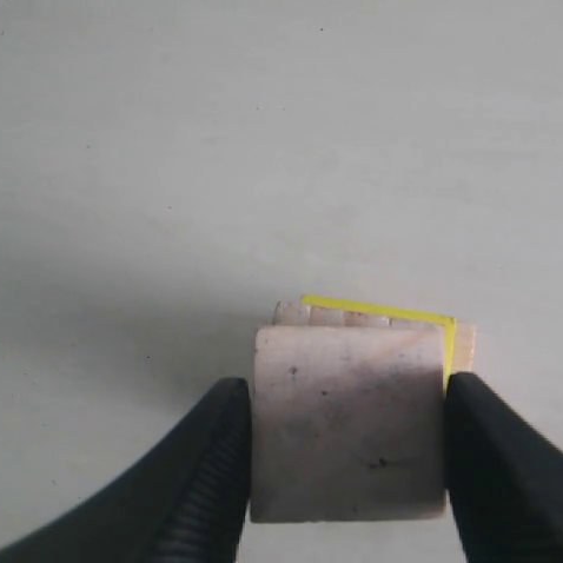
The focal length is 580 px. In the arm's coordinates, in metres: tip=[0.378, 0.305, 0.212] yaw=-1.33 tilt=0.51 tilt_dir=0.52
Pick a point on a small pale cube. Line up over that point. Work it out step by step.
Small pale cube: pixel (349, 422)
Going straight down, the gripper lands at: (347, 420)
Error right in the picture ≈ 0.001 m
Error up in the picture ≈ 0.001 m
Picture right, in the arm's axes = (cos(yaw), sin(yaw)) = (cos(-1.33), sin(-1.33)) = (0.238, -0.971)
Picture up, in the arm's axes = (-sin(yaw), cos(yaw)) = (0.971, 0.238)
Move = error right × picture right + error up × picture up = 0.001 × (0.238, -0.971) + 0.001 × (0.971, 0.238) = (0.001, -0.001) m
Target = tip + move = (0.378, 0.305) + (0.001, -0.001) = (0.379, 0.304) m
Length of the move = √(0.001² + (-0.001)²) = 0.001 m
Lined up before moving (within 0.02 m)? 0.001 < 0.02, so yes
